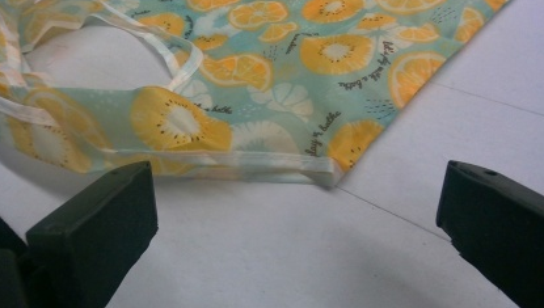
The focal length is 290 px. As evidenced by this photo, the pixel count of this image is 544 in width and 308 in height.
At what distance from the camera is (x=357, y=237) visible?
0.424 ft

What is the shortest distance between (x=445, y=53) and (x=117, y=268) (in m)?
0.20

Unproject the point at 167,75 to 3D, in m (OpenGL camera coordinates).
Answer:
(-0.075, 0.057, -0.204)

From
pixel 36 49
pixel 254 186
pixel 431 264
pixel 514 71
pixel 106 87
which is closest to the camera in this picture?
pixel 431 264

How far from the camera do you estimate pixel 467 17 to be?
0.19 m

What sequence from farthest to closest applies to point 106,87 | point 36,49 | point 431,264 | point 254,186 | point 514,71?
point 36,49 > point 106,87 > point 514,71 > point 254,186 > point 431,264

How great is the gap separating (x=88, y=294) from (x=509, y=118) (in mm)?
199

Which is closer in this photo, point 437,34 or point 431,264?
point 431,264

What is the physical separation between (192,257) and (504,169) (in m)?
0.16

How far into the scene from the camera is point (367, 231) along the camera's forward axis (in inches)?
5.13

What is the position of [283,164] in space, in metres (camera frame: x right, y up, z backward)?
(0.006, -0.005, -0.142)

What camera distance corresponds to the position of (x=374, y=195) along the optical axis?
0.455 ft

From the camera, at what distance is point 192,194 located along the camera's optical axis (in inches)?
5.93

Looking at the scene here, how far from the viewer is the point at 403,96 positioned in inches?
6.36

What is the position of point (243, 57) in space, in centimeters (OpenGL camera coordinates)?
(-2.1, 6.9, -20.2)

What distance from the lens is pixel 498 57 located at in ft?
0.59

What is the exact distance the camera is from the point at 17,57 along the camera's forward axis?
8.55 inches

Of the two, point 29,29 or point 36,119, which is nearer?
point 36,119

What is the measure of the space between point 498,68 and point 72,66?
0.30 meters

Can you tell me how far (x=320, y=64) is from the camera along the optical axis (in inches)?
6.88

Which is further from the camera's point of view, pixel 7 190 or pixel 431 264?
pixel 7 190

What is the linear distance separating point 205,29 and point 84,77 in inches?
3.92

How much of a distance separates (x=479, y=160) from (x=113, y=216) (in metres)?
0.16
